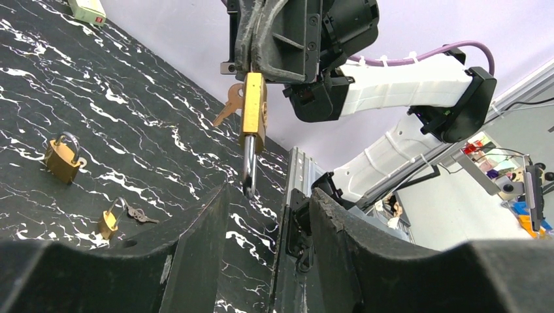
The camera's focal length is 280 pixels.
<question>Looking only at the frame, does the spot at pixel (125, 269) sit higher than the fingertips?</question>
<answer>No.</answer>
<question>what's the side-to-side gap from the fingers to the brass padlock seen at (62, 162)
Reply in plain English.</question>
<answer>It's 26.8 centimetres left.</answer>
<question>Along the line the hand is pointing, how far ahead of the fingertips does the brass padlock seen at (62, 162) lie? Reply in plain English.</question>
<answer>Close to 14.5 centimetres.</answer>
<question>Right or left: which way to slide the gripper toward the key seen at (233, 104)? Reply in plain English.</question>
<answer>That's left.</answer>
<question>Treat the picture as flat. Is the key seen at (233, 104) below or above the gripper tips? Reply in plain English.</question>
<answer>The key seen at (233, 104) appears above the gripper tips in the picture.</answer>
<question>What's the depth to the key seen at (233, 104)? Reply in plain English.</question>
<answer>Roughly 17.0 centimetres from the viewpoint.</answer>
